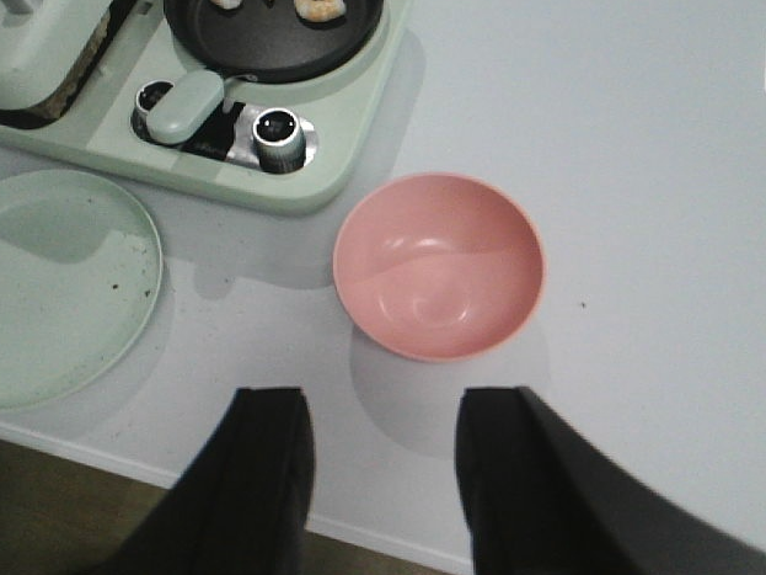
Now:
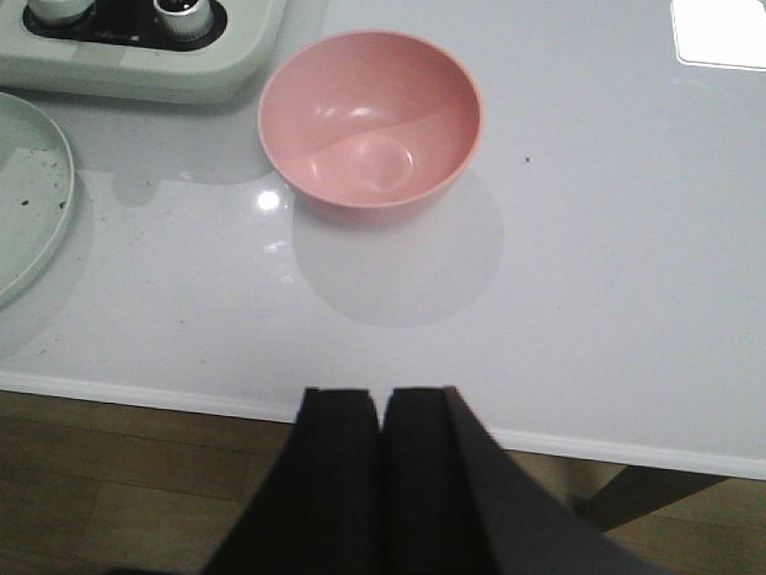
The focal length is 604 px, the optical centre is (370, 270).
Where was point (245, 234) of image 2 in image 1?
[306, 343]
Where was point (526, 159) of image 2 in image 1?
[582, 305]
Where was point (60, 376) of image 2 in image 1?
[131, 461]
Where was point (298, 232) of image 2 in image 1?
[355, 350]
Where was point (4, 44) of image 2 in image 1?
[112, 144]
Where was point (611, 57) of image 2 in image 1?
[677, 204]
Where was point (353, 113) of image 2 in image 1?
[420, 243]
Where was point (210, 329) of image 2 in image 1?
hidden
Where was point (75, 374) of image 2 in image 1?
[144, 462]
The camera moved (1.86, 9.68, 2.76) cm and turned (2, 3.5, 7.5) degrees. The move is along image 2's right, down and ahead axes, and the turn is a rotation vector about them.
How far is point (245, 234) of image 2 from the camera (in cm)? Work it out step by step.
Match in image 1: (306, 343)
Lens distortion: small
Without the rotation = (306, 343) rotated by (-2, -3.5, -7.5) degrees = (280, 375)
Disparity in y = 375 − 234 = 141 px
Pixels from centre = 375 − 270 = 105 px
Depth = (focal length × move down − pixels from centre × move ahead) ÷ disparity = (604 × 9.68 − 105 × 2.76) ÷ 141 = (5846.72 − 289.8) ÷ 141 = 5556.92 ÷ 141 = 39.4 cm
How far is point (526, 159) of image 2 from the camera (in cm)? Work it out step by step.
Match in image 1: (582, 305)
Lens distortion: small
Without the rotation = (582, 305) rotated by (-2, -3.5, -7.5) degrees = (546, 300)
Disparity in y = 300 − 159 = 141 px
Pixels from centre = 300 − 270 = 30 px
Depth = (focal length × move down − pixels from centre × move ahead) ÷ disparity = (604 × 9.68 − 30 × 2.76) ÷ 141 = (5846.72 − 82.8) ÷ 141 = 5763.92 ÷ 141 = 40.9 cm
